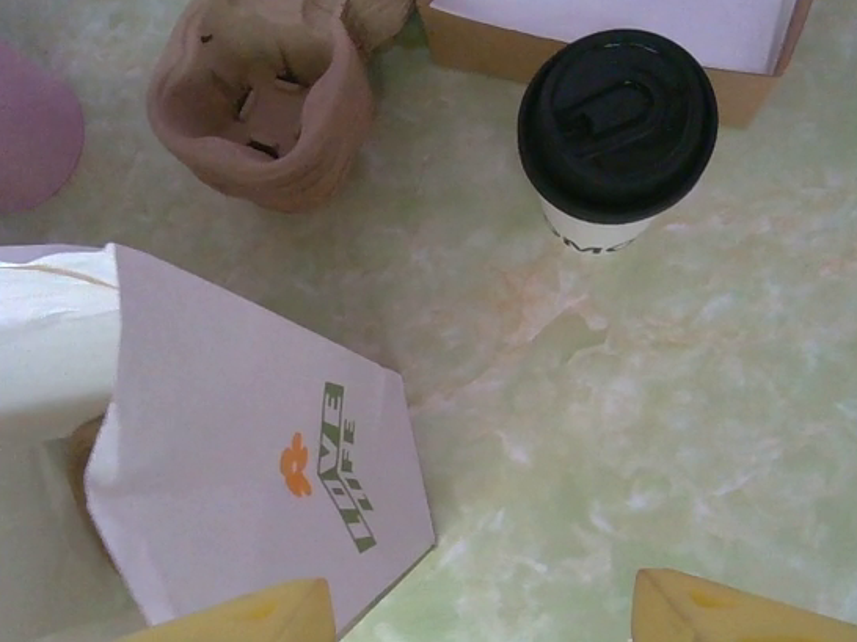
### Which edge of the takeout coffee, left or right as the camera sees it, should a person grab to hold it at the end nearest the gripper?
left

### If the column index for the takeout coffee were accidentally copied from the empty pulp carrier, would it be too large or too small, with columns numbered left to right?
too small

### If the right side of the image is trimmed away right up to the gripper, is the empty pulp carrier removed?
no

